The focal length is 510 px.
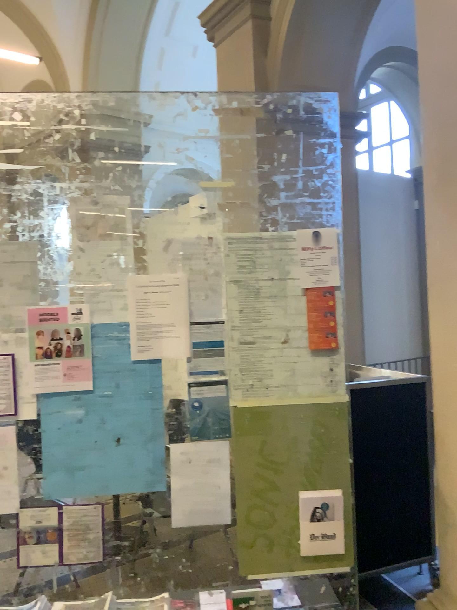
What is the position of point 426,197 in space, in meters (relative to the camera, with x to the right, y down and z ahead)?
(0.89, -0.45, 2.28)

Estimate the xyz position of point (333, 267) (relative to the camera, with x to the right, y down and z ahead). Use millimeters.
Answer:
(384, -114, 1838)

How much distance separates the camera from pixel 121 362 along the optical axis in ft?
5.88

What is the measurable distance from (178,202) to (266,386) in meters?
0.73

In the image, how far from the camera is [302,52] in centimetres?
405

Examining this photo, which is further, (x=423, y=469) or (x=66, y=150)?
(x=423, y=469)

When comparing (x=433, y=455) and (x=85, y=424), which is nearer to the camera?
(x=85, y=424)

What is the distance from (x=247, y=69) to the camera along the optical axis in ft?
13.7

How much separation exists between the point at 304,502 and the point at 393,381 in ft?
4.00

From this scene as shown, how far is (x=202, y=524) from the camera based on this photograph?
181cm

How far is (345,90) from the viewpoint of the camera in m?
4.21

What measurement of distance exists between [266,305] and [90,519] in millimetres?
973

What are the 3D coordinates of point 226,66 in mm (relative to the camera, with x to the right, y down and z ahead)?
(-13, -2108, 4613)

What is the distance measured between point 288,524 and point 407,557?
4.42ft

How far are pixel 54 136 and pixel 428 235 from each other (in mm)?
1622

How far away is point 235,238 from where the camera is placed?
1830 millimetres

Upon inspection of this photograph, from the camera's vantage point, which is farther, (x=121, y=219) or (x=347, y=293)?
(x=347, y=293)

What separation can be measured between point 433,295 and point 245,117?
1.17 meters

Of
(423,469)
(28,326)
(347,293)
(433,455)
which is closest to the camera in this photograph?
(28,326)

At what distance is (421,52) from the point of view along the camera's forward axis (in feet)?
7.43

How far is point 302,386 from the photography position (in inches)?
72.8

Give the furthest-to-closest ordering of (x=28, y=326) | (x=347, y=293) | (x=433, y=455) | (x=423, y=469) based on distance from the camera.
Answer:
1. (x=347, y=293)
2. (x=423, y=469)
3. (x=433, y=455)
4. (x=28, y=326)

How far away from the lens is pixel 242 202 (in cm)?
182
